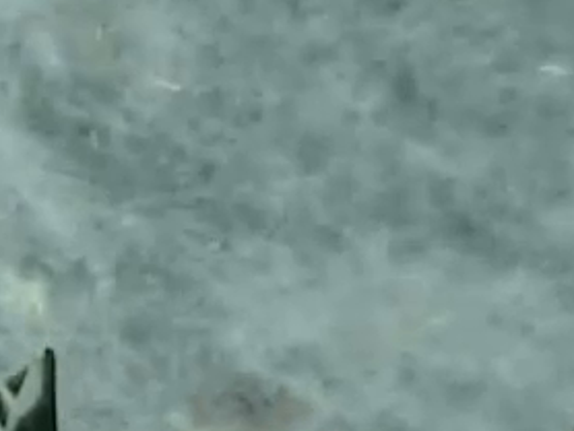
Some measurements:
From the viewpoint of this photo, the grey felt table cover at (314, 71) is 11.6cm away.
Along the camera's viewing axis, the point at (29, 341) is 14.4cm out.
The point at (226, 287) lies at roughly 13.4cm from the camera.
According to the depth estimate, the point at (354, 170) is 12.2cm from the camera.
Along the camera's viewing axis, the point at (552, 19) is 11.0cm out.
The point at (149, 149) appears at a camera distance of 12.4cm.
